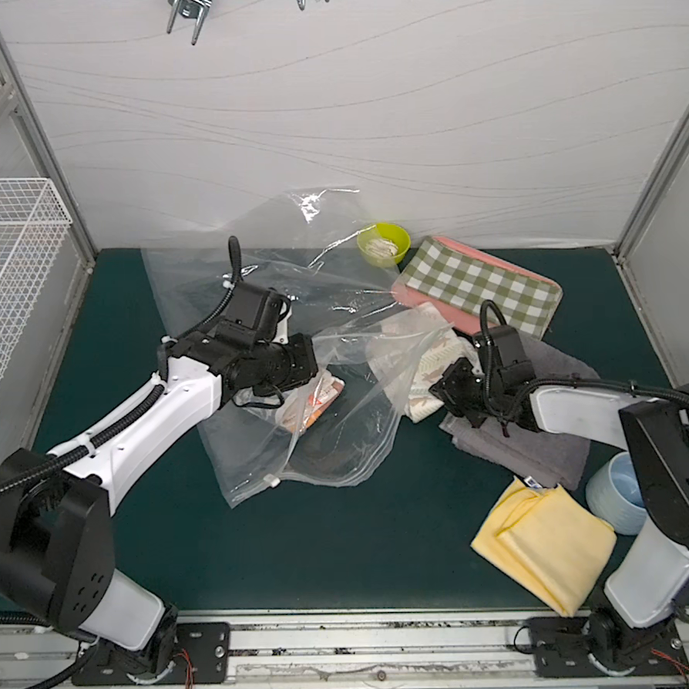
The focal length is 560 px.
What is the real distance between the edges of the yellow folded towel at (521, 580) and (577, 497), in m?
0.16
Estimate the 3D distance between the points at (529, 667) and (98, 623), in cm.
55.7
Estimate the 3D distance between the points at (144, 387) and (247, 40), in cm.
60.8
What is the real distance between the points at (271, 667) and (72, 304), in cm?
81.6
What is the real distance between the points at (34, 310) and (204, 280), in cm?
46.6
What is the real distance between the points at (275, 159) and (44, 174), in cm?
44.1
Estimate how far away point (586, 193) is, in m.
1.17
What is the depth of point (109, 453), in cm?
47.8
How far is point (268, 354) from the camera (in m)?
0.73
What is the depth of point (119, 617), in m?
0.57
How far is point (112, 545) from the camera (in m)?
0.46
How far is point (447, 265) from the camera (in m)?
1.21
